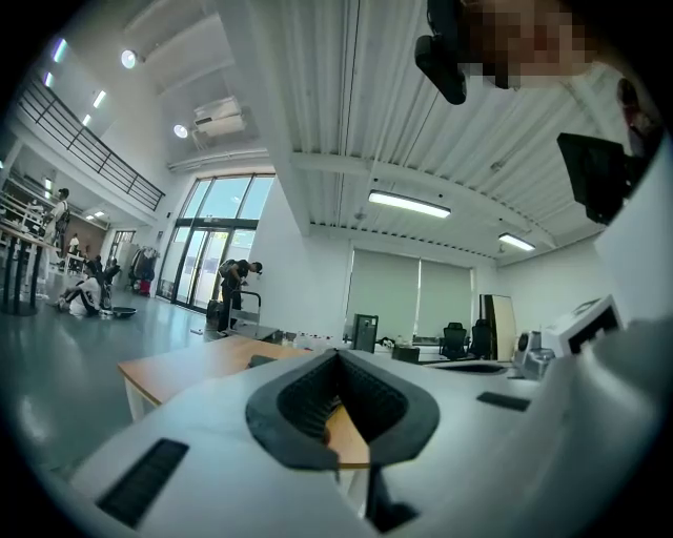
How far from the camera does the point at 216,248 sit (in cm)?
391.7

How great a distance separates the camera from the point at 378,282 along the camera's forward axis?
372.0 cm

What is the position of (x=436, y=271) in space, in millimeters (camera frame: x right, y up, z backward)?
(2732, -1, -3824)

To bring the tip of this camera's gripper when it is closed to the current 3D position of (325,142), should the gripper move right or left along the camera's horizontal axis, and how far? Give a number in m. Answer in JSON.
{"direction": "left", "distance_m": 0.120}

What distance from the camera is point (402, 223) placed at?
310.5cm

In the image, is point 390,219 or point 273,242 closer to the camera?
point 390,219

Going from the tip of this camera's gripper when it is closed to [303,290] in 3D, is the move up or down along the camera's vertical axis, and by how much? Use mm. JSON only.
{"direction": "down", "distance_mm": 368}

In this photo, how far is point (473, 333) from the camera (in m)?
3.058

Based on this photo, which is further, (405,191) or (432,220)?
(432,220)

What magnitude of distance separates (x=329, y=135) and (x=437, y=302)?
13.783ft

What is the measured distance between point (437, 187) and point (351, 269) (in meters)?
2.423

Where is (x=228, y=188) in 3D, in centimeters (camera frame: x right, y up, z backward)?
(-350.9, 275.4, -432.0)

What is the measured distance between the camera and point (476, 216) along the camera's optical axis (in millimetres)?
2262

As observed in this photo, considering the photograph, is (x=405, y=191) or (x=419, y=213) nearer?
(x=405, y=191)

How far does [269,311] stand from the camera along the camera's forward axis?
10.882ft

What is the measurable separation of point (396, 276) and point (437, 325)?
1.674 m

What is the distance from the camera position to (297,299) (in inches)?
133.77

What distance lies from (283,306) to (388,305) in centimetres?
242.2

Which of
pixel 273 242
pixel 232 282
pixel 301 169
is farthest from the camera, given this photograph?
pixel 273 242

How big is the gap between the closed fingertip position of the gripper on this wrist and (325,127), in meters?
2.078

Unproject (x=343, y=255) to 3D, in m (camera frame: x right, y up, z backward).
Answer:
(0.196, 0.366, -3.664)

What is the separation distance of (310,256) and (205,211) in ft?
13.076

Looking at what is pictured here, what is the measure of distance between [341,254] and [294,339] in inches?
83.61

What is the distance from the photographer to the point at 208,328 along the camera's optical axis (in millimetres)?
2590

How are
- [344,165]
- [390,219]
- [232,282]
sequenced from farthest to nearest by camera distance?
1. [390,219]
2. [232,282]
3. [344,165]

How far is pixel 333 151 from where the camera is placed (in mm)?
1717

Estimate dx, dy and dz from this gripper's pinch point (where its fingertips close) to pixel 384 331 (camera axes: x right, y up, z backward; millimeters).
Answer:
(1146, -1350, -3373)
